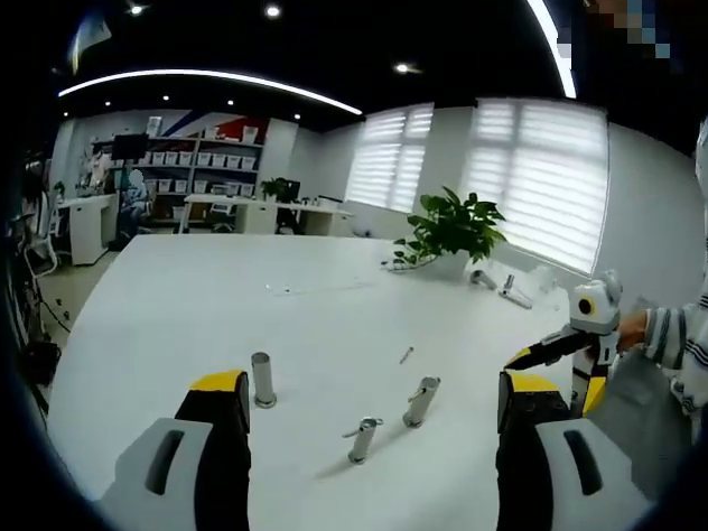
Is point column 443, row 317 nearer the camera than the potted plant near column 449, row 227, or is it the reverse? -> Point column 443, row 317.
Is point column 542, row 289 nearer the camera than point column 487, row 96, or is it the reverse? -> Point column 542, row 289.
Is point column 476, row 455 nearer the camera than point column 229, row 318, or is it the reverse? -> Point column 476, row 455.
